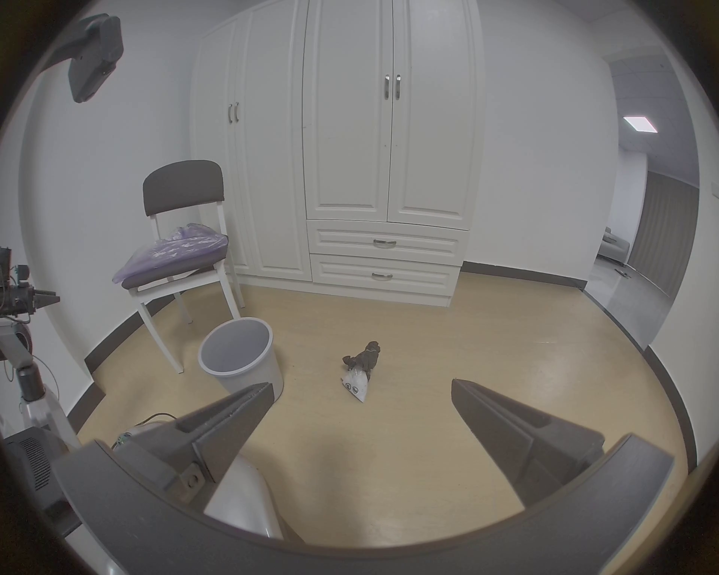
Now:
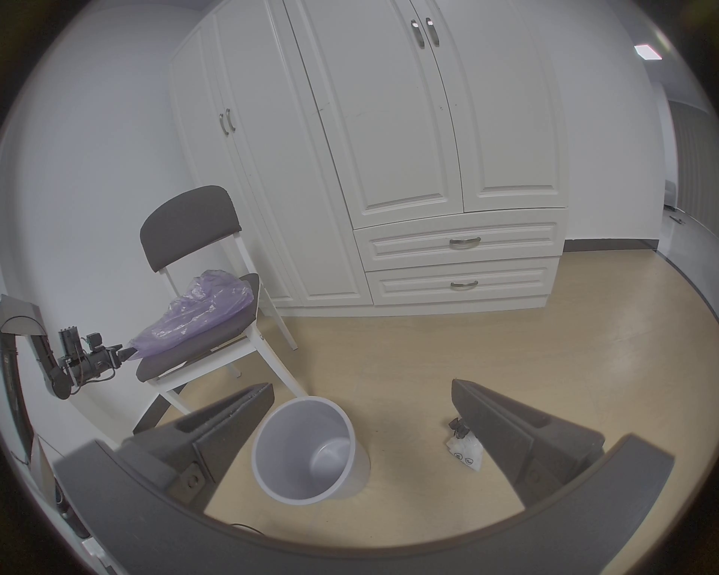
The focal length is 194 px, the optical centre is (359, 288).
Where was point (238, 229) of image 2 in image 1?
[222, 199]
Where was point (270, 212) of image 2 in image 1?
[247, 192]
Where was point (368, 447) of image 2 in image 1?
[284, 376]
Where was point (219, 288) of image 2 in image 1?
[201, 234]
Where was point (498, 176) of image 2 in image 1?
[415, 199]
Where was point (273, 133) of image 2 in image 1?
[266, 133]
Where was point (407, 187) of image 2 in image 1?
[349, 196]
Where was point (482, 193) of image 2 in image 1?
[402, 210]
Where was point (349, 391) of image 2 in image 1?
[279, 338]
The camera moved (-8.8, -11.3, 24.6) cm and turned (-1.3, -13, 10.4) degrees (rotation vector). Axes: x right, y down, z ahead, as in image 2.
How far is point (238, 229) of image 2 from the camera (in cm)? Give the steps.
In image 1: (222, 199)
Lens distortion: too large to triangulate
Depth by eye ≈ 61.0 cm
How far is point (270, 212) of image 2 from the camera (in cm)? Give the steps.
In image 1: (247, 192)
Lens distortion: too large to triangulate
Depth by eye ≈ 76.6 cm
